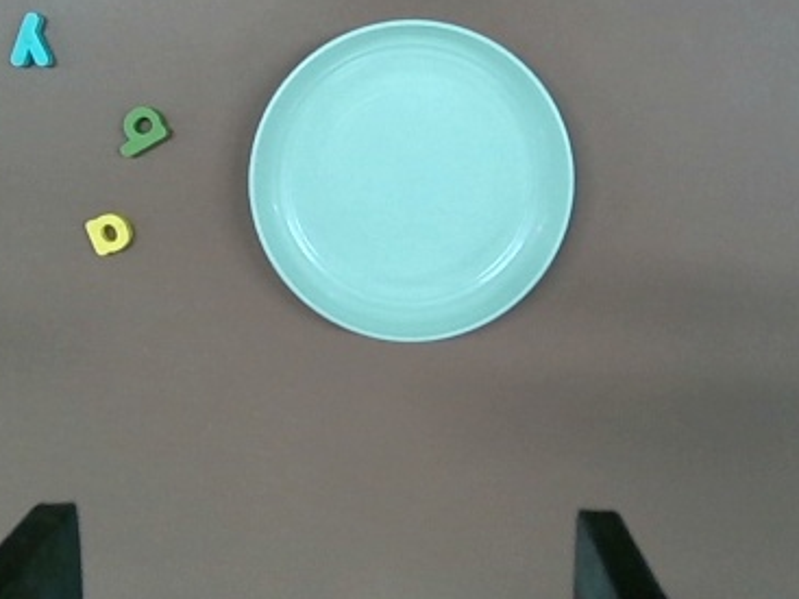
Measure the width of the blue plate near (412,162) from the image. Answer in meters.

around 0.201 m

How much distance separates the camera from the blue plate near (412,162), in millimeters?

around 534 mm

